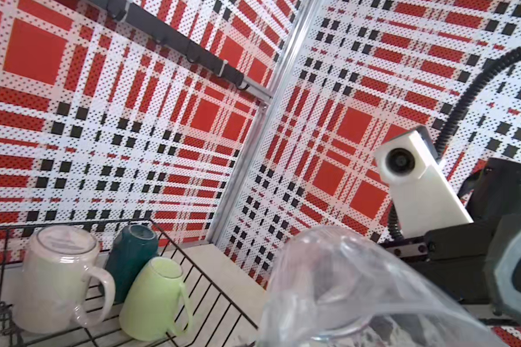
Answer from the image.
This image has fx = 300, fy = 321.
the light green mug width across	0.101m
